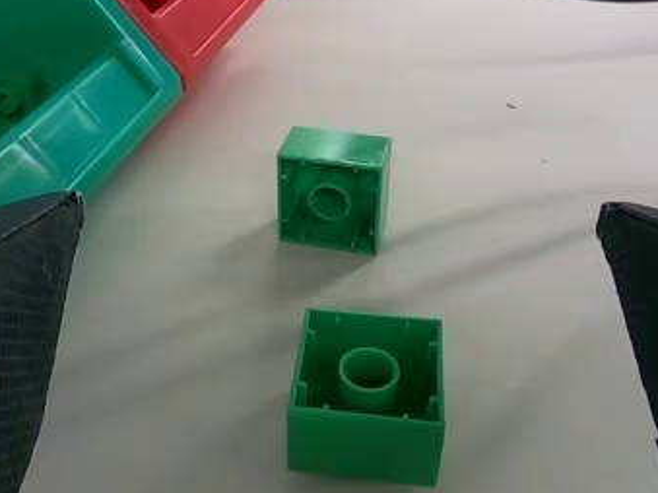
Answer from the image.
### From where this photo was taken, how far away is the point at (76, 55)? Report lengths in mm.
245 millimetres

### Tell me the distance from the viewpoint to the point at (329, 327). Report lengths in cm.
17 centimetres

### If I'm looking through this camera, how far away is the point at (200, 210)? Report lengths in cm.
24 centimetres

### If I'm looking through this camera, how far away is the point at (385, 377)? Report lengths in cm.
17 centimetres

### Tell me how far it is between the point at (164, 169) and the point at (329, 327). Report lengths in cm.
11 centimetres

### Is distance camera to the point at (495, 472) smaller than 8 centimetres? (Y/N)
N

